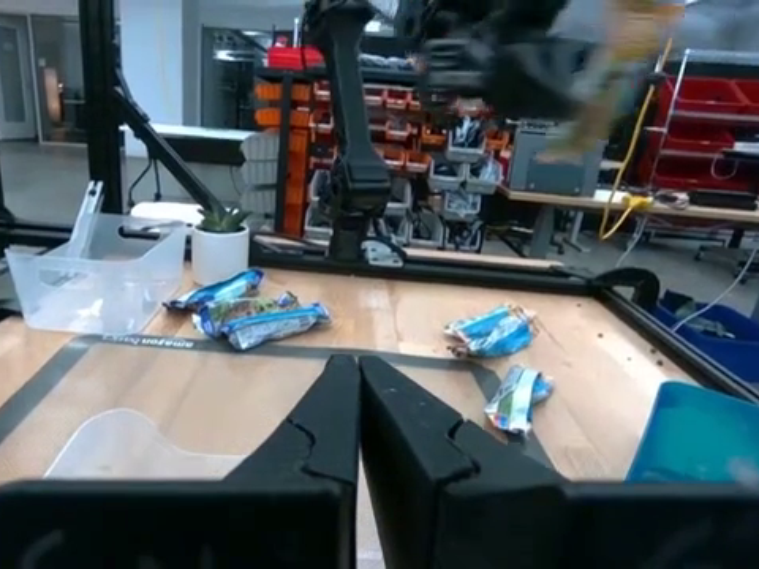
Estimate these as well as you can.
Prompt: In the end effector's frame, what's the up/down move from the current aim to the blue bin at pixel (713, 437), in centimetres?
Response: 17.4 centimeters down.

Prompt: Looking down the gripper's axis, how far ahead of the tips is the blue bin at pixel (713, 437), in centimetres?
Response: Approximately 20.8 centimeters.

Prompt: If the gripper were to line up with the blue bin at pixel (713, 437), would it shift left or right?
Response: Right.

